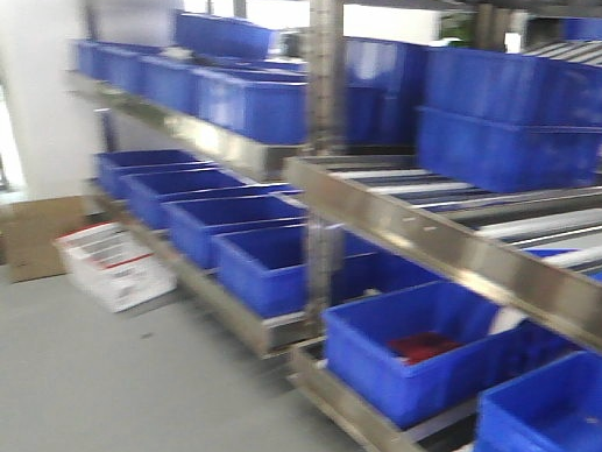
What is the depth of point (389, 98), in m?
1.815
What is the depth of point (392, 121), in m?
1.827
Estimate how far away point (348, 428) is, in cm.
186.1
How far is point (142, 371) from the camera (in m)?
2.132
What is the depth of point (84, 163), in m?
3.116
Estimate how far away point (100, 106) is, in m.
3.078
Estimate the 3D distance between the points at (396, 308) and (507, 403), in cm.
51.7
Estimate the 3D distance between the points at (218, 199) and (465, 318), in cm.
119.9
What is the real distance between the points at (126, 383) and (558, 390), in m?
1.506
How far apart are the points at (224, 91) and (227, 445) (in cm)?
109.6
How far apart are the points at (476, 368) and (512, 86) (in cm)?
69.5
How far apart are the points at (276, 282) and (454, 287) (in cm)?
55.4
